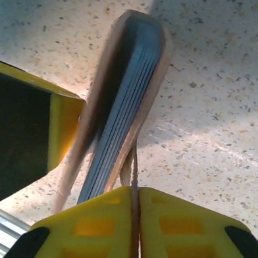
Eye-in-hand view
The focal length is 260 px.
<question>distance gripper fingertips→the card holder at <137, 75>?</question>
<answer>7.0 centimetres</answer>
